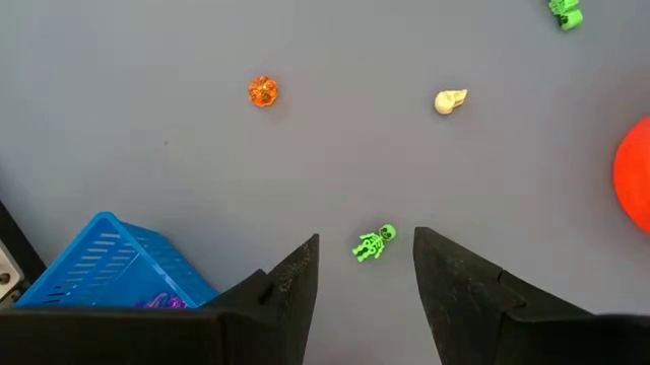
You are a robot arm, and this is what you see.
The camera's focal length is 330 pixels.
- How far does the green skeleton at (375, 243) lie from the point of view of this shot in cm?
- 23.7 centimetres.
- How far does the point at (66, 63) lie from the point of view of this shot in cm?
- 29.3 centimetres.
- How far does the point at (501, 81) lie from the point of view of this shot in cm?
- 24.6 centimetres.
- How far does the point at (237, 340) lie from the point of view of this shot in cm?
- 3.9 centimetres.
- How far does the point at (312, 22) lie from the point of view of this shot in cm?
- 26.8 centimetres.
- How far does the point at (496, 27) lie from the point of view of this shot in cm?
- 25.0 centimetres.
